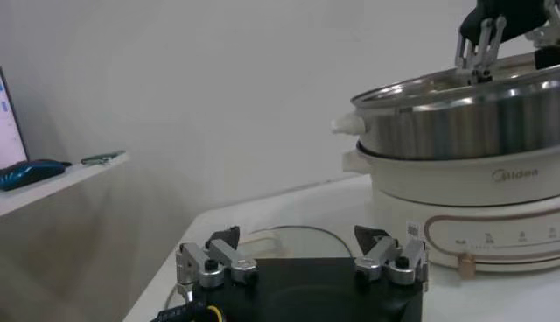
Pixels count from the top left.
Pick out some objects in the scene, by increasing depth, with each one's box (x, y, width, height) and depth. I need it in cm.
- white electric cooker: [332, 1, 228, 276], 29.2 cm
- stainless steel steamer pot: [352, 54, 208, 107], 29.4 cm
- blue computer mouse: [0, 159, 70, 32], 49.7 cm
- small green object: [80, 150, 46, 15], 57.6 cm
- computer monitor: [0, 67, 28, 102], 68.9 cm

